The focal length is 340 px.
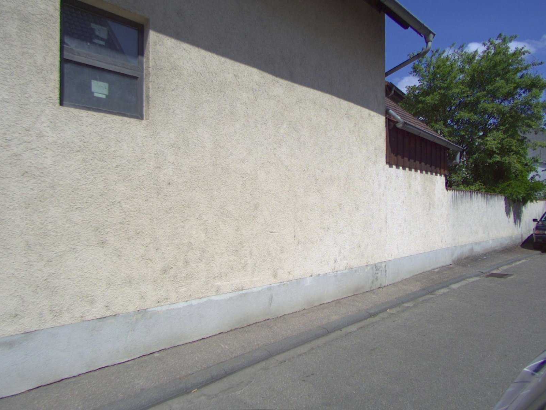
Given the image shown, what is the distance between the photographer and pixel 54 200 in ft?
9.25

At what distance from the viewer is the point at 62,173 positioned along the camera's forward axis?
9.39 feet

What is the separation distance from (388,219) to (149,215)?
15.3 feet

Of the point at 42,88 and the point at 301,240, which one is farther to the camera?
the point at 301,240

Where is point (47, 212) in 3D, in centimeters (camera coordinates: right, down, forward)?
(-190, 6, 280)

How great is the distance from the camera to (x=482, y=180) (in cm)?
1369

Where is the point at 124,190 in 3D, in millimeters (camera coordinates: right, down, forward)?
(-1428, -132, 3219)

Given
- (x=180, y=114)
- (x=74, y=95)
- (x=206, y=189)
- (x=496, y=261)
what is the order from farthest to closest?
1. (x=496, y=261)
2. (x=206, y=189)
3. (x=180, y=114)
4. (x=74, y=95)

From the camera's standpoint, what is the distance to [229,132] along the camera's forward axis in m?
4.06

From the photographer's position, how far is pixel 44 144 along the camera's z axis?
2.78 metres

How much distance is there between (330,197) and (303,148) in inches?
36.0

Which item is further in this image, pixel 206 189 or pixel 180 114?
pixel 206 189

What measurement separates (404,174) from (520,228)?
30.8ft

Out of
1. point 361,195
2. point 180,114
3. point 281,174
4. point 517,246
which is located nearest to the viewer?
point 180,114

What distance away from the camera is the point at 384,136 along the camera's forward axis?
6497 mm

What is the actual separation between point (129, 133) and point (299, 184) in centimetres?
245

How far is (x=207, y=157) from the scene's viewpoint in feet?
12.6

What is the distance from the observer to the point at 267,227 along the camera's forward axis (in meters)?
4.46

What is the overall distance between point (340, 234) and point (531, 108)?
11.6 meters

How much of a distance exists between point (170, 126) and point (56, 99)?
105cm

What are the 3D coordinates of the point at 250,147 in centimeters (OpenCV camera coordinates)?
(-28, -70, 428)

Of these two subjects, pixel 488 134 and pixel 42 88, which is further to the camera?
pixel 488 134

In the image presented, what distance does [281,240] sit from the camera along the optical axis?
4.58 m
